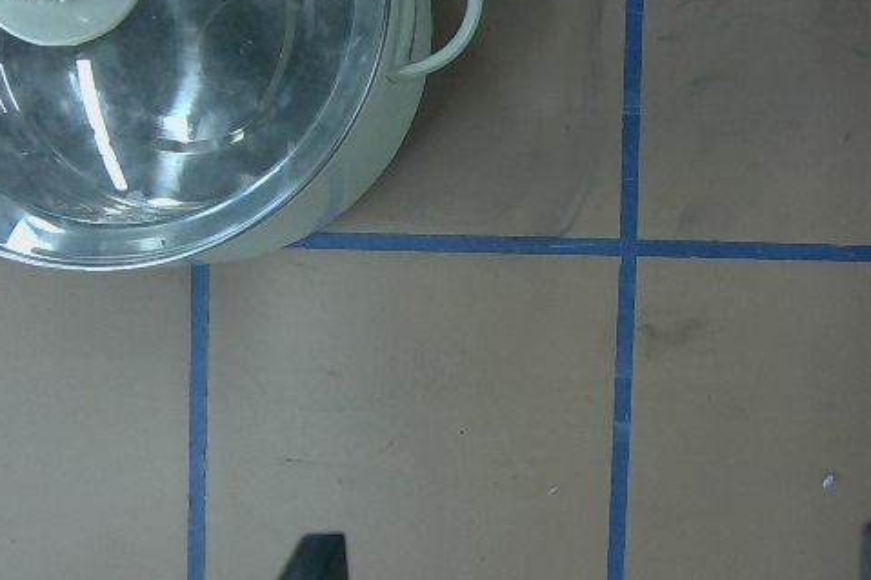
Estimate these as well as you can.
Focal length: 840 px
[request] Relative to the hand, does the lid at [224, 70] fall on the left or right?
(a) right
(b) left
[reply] b
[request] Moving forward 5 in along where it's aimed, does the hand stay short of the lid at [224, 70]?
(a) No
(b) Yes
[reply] b
